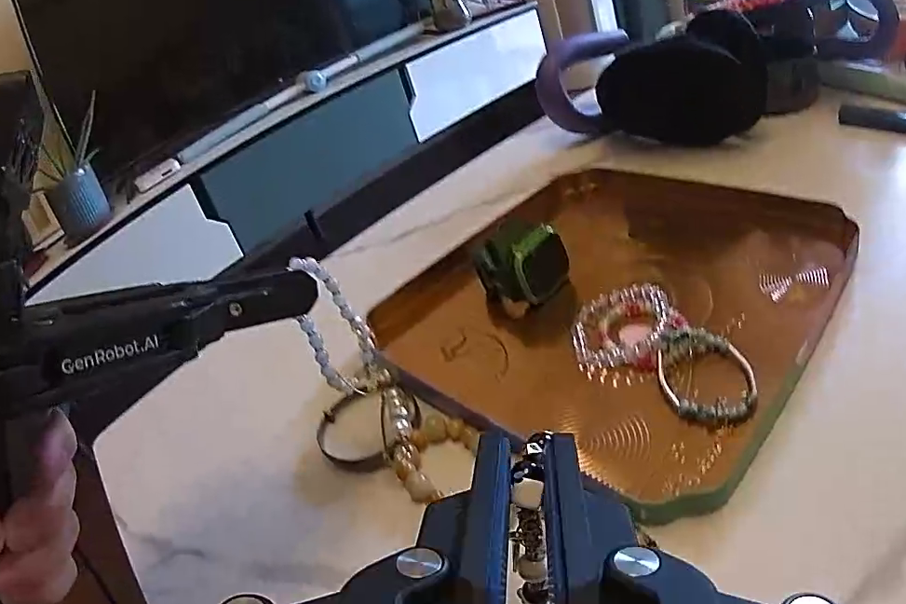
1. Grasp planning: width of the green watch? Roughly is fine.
Maybe 2 inches.
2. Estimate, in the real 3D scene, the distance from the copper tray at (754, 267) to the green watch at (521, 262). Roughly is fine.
~6 inches
